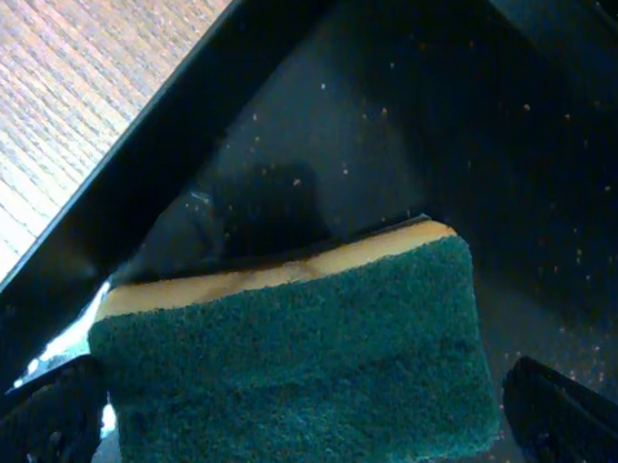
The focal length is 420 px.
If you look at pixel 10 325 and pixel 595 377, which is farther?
pixel 595 377

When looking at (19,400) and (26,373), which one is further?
(26,373)

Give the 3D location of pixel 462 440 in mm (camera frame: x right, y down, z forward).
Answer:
(35, 48, 95)

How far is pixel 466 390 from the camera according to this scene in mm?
95

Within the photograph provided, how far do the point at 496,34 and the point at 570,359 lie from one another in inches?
4.16

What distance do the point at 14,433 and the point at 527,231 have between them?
0.137 metres

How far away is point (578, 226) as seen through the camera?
5.23 inches

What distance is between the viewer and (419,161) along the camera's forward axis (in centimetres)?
12.5

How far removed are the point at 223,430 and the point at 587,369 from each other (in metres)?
0.119

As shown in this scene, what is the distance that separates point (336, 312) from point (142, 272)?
59 mm

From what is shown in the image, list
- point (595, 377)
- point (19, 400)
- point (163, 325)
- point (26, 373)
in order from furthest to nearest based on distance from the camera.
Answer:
point (595, 377) > point (26, 373) > point (163, 325) > point (19, 400)

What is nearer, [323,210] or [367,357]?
[367,357]

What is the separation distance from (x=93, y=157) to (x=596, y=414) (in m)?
0.128

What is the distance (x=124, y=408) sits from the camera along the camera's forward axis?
9.4 centimetres

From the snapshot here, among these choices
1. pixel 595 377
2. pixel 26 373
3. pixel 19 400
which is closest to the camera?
pixel 19 400

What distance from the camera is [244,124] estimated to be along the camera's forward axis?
11.8 cm

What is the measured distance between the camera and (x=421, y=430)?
9.5cm

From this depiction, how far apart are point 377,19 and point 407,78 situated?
1.9 centimetres

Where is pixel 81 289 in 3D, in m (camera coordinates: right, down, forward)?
(-0.060, 0.015, 0.110)

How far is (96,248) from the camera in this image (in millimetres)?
99

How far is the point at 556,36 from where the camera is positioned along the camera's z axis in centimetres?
12.7

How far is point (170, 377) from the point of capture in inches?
3.67

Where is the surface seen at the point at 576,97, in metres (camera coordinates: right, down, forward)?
(0.083, -0.042, 0.130)
